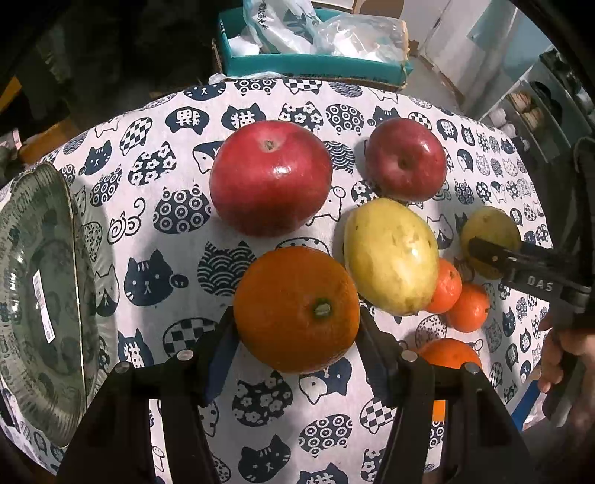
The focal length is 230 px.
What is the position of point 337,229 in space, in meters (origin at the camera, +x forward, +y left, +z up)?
(0.172, -0.031, 0.017)

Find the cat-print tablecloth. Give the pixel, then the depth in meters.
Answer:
[167, 261], 0.128 meters

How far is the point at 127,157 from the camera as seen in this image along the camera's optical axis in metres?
0.142

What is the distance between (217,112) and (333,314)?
0.184m

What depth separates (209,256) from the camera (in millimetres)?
136

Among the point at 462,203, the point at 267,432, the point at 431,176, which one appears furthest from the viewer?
the point at 462,203

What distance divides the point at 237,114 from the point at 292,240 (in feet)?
0.399

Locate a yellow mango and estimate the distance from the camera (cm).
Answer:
[391,257], 12.0 cm

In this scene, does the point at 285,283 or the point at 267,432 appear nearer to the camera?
the point at 285,283

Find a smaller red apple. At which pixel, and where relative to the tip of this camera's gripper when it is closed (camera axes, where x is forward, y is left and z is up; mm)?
(406, 159), offset (16, -83, 103)

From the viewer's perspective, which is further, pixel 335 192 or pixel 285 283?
pixel 335 192

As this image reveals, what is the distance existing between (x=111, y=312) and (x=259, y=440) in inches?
5.21

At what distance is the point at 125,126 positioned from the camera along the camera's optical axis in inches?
5.77

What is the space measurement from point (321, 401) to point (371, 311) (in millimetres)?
78

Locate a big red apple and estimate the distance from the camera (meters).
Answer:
[270,178], 0.107 meters

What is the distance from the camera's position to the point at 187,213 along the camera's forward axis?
0.137 m

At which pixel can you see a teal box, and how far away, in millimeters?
(316,63), 266 millimeters

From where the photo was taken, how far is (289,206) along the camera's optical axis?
115 millimetres

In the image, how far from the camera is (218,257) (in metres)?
0.138

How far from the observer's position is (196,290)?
130 mm

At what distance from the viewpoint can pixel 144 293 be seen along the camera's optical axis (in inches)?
4.74

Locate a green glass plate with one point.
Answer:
(41, 298)

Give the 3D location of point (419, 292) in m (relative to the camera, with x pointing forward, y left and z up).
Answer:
(0.120, -0.073, -0.024)
